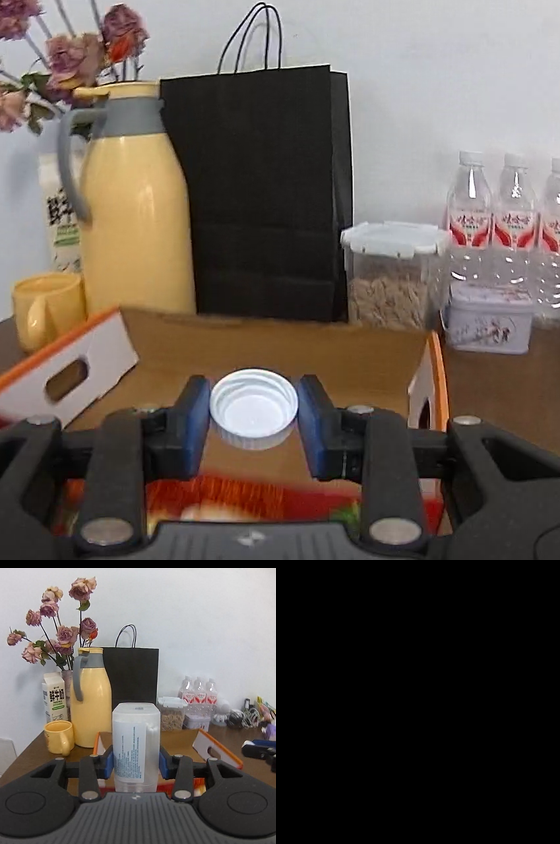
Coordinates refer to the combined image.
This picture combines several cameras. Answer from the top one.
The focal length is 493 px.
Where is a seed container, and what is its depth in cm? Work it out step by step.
Pixel: (388, 274)
Opposite edges: (346, 272), (444, 282)
Apparent span = √((444 − 346)² + (282 − 272)²) = 99 px
Physical span ≈ 12.2 cm
Depth = focal length × physical span ÷ apparent span = 493 × 12.2 ÷ 99 = 60.8 cm
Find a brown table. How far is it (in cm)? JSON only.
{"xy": [549, 409], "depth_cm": 40.2}
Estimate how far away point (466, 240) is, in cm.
58.7
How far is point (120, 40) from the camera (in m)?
0.506
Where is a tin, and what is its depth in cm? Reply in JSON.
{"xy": [490, 327], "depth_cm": 52.4}
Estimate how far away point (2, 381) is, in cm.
34.4
